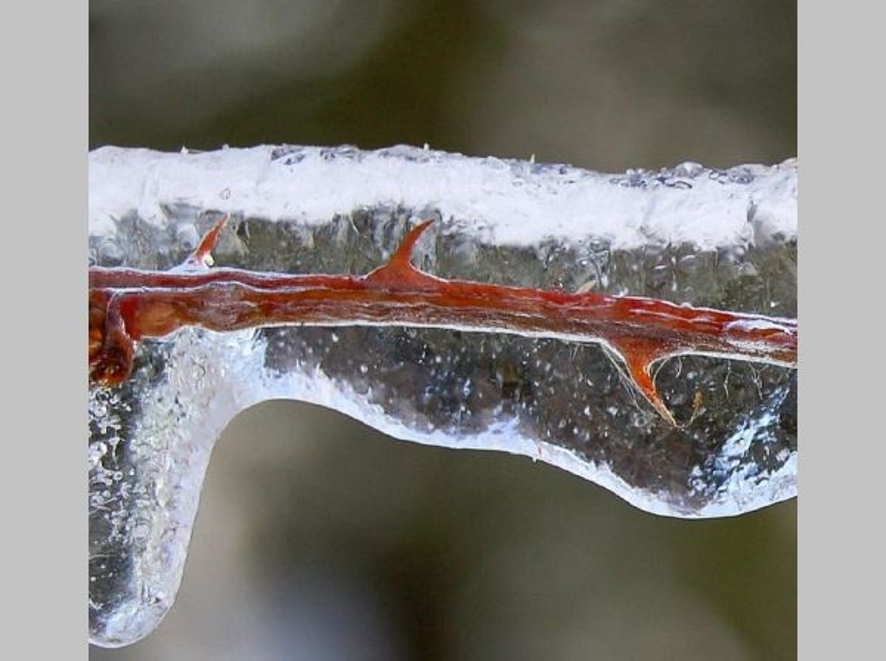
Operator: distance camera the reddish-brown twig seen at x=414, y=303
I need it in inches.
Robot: 4.4 in
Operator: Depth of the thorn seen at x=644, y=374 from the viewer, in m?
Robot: 0.111 m
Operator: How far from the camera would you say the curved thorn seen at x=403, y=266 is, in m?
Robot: 0.110 m
